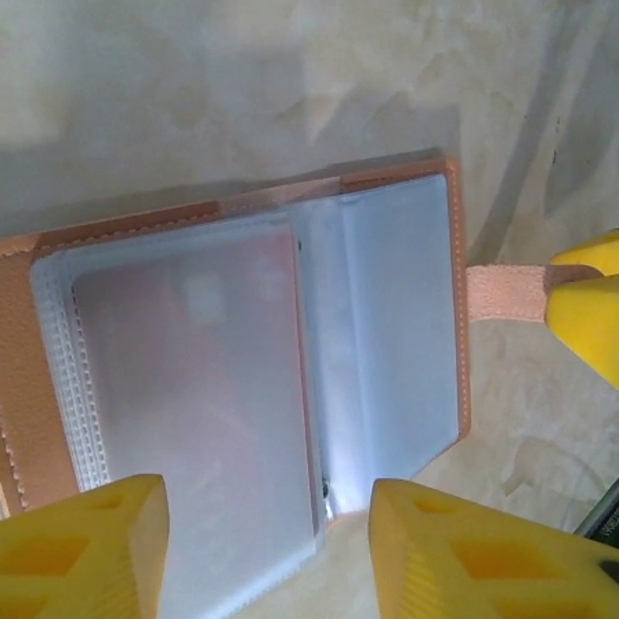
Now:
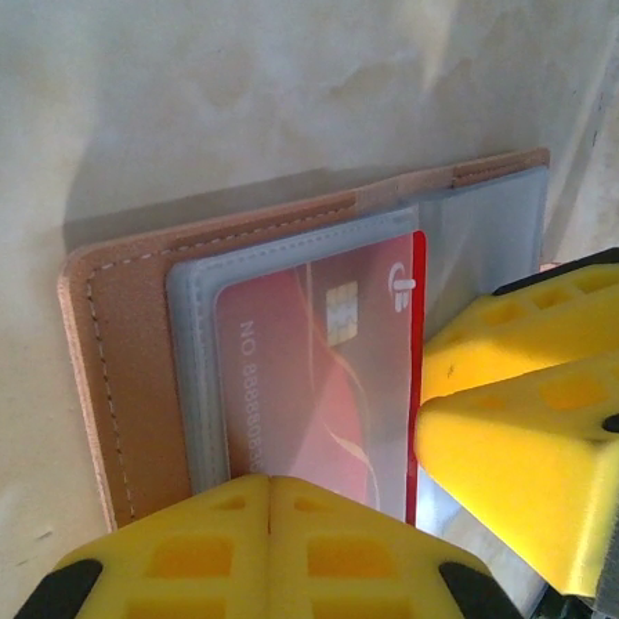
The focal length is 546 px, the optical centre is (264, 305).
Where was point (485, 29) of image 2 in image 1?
[420, 67]
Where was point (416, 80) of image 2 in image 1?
[354, 108]
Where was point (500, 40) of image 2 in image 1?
[437, 75]
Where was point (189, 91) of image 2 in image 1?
[160, 117]
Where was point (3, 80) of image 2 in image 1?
[31, 111]
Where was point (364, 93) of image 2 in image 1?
[305, 118]
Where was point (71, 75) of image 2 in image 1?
[75, 107]
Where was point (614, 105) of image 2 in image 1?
[574, 129]
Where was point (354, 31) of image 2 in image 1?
[294, 72]
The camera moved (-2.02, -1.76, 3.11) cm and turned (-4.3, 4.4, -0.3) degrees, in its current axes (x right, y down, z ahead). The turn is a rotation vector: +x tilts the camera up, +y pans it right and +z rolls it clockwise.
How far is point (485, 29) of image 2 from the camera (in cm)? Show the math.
Match in image 1: (420, 67)
Lens distortion: small
Corrected for the turn = (420, 67) rotated by (4.3, -4.4, 0.3) degrees = (382, 22)
Shift in x = 382 - 485 = -103 px
Pixels from centre = 382 - 264 = 118 px
Depth = (focal length * move right - pixels from centre * move ahead) / shift = (546 * (-2.02) - 118 * 3.11) / (-103) = (-1102.92 - 366.98) / (-103) = -1469.9 / (-103) = 14.3 cm
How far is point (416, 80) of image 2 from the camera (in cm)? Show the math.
Match in image 1: (354, 108)
Lens distortion: small
Corrected for the turn = (354, 108) rotated by (4.3, -4.4, 0.3) degrees = (315, 63)
Shift in x = 315 - 416 = -101 px
Pixels from centre = 315 - 264 = 51 px
Depth = (focal length * move right - pixels from centre * move ahead) / shift = (546 * (-2.02) - 51 * 3.11) / (-101) = (-1102.92 - 158.61) / (-101) = -1261.53 / (-101) = 12.5 cm
